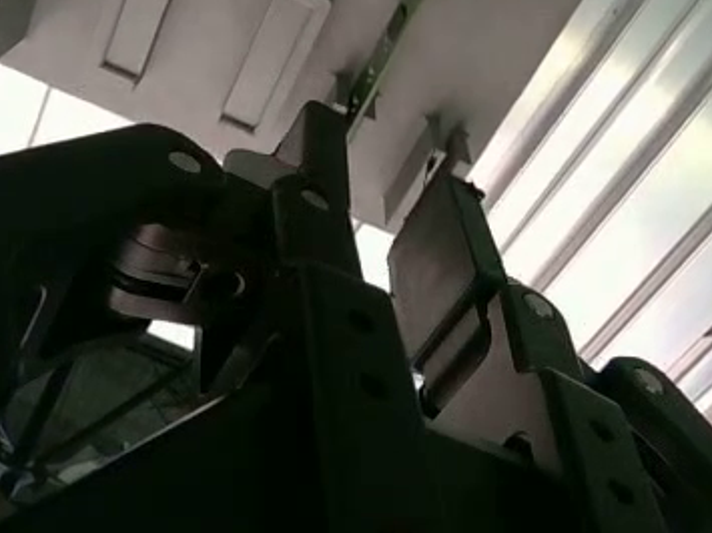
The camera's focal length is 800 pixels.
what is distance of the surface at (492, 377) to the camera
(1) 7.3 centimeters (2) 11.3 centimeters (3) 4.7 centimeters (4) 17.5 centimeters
(2) 11.3 centimeters
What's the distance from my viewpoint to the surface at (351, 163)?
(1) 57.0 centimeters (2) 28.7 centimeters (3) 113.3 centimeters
(2) 28.7 centimeters
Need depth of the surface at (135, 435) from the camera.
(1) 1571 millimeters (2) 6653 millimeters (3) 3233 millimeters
(1) 1571 millimeters
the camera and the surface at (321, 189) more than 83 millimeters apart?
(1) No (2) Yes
(2) Yes
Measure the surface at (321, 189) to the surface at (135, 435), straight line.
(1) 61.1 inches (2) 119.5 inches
(1) 61.1 inches
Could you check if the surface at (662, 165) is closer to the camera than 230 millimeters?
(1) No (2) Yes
(1) No
